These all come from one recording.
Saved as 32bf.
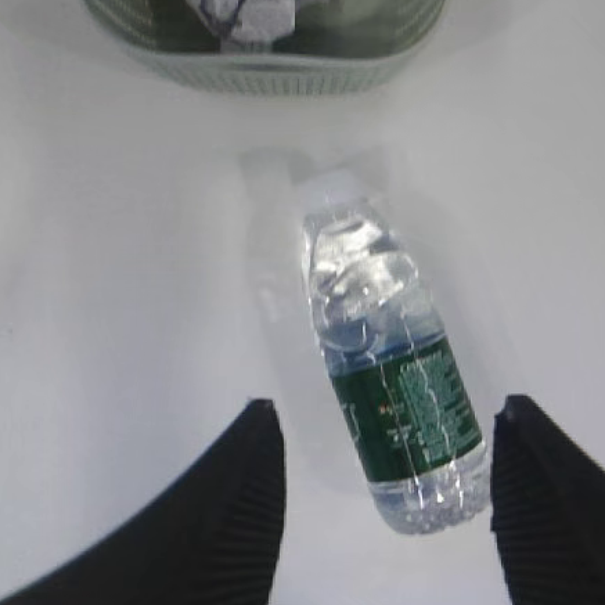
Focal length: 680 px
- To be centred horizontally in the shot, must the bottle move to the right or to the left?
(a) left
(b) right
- a
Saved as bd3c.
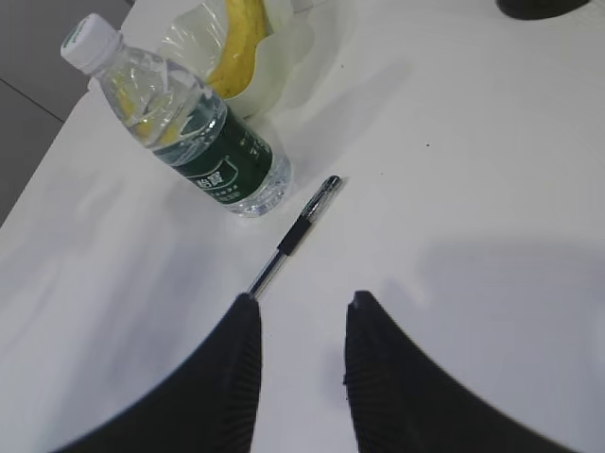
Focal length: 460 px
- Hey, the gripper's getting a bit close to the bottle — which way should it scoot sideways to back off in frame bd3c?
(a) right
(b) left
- a
